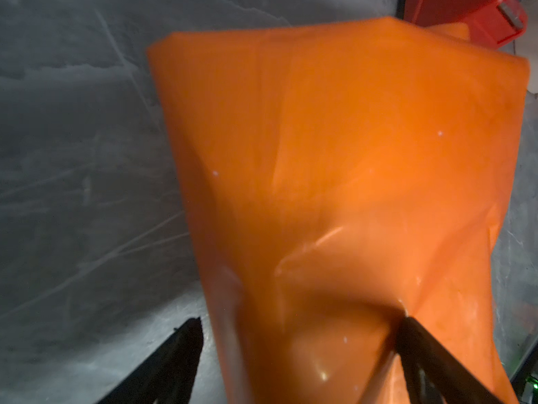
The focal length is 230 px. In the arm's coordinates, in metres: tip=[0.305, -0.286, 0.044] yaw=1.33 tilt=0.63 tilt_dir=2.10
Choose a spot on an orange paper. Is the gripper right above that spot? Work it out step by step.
Orange paper: at (345, 131)
Where the gripper would land: (300, 334)
Gap right in the image ≈ -0.002 m
Gap up in the image ≈ 0.071 m
Image right, in the arm's axes = (cos(yaw), sin(yaw)) = (cos(1.33), sin(1.33)) = (0.238, 0.971)
Image up, in the arm's axes = (-sin(yaw), cos(yaw)) = (-0.971, 0.238)
Move = gap right × image right + gap up × image up = -0.002 × (0.238, 0.971) + 0.071 × (-0.971, 0.238) = (-0.069, 0.015) m
New position = tip + move = (0.305, -0.286) + (-0.069, 0.015) = (0.236, -0.271) m
Distance to move = √((-0.069)² + 0.015²) = 0.071 m
Lined up (within 0.02 m)? 0.071 ≥ 0.02, so no
